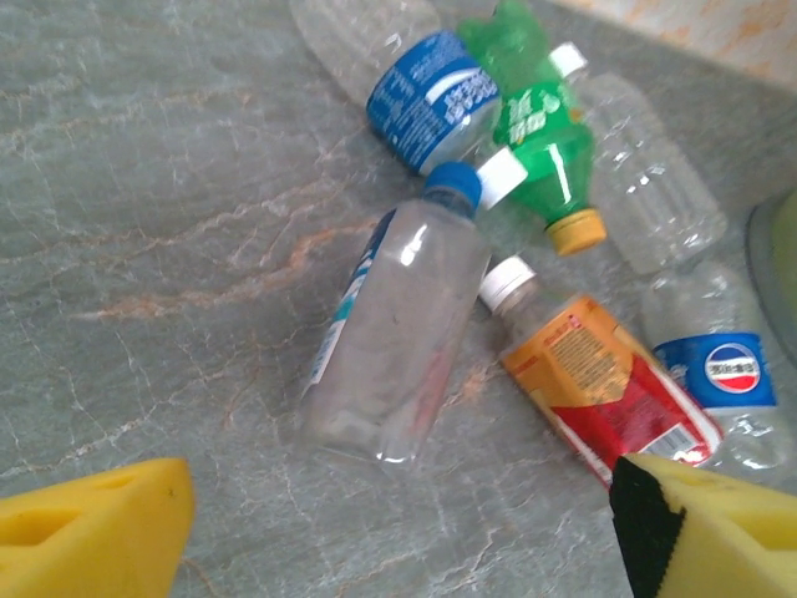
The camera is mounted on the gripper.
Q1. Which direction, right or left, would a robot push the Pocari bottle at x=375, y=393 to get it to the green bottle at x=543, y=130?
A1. right

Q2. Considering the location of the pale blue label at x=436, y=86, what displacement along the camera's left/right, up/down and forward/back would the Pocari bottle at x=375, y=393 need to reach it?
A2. 0.028 m to the right, 0.141 m up and 0.060 m forward

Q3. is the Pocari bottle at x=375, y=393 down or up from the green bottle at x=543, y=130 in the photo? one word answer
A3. down

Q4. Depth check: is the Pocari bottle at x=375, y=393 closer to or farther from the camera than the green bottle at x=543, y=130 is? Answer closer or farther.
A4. closer

